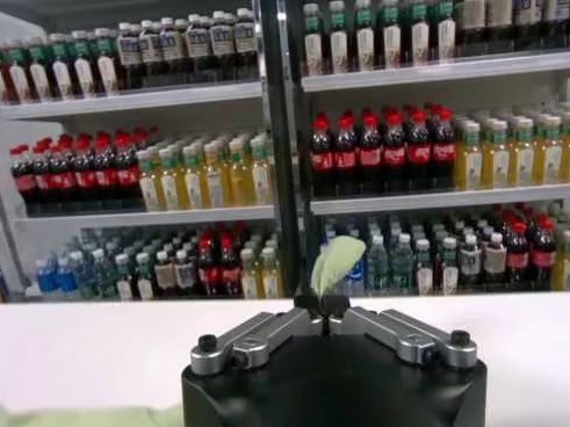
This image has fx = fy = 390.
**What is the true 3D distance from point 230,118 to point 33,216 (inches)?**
29.3in.

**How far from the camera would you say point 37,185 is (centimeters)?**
131.7cm.

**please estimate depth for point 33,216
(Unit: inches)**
53.1in.

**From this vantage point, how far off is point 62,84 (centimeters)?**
123.8cm.

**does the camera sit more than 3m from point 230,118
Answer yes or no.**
No.

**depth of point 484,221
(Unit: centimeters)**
121.2cm.

